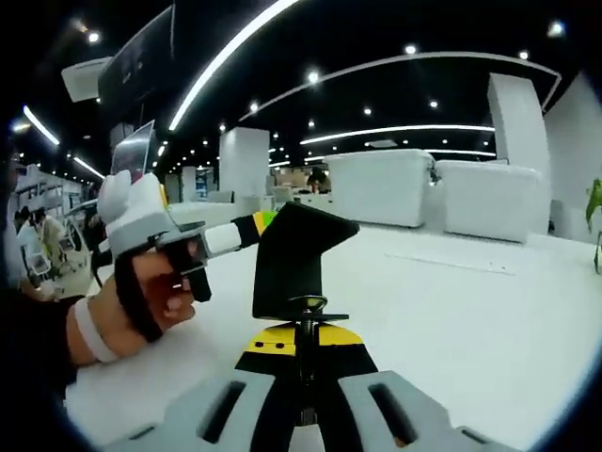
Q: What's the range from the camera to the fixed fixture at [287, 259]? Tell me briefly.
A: Close to 12.5 cm.
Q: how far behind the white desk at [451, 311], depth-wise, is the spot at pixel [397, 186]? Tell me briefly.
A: Just about 45.1 cm.
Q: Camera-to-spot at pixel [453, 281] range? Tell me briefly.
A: Somewhere near 25.4 cm.
